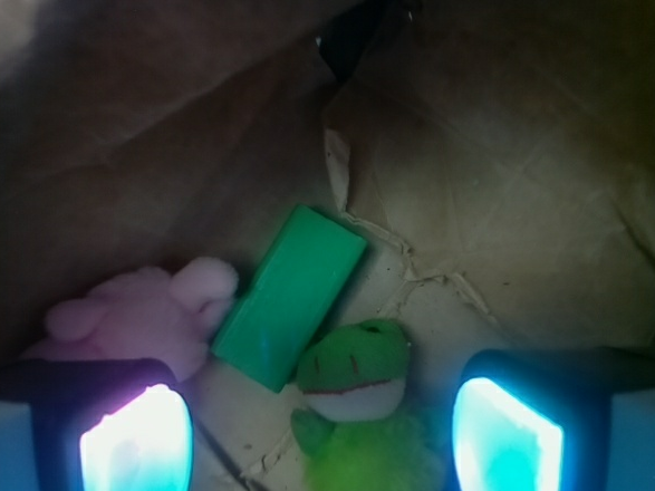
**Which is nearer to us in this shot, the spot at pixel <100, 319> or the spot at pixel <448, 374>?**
the spot at pixel <100, 319>

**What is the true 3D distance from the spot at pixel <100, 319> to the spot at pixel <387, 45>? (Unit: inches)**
roughly 5.4 inches

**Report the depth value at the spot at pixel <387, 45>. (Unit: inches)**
roughly 5.4 inches

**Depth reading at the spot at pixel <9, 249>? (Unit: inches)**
roughly 3.7 inches

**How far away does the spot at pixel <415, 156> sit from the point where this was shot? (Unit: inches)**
roughly 5.9 inches

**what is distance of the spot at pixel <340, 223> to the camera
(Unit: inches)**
roughly 5.7 inches

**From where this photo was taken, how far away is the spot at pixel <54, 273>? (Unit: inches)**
roughly 4.3 inches

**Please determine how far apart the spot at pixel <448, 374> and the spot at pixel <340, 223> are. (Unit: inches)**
roughly 2.8 inches

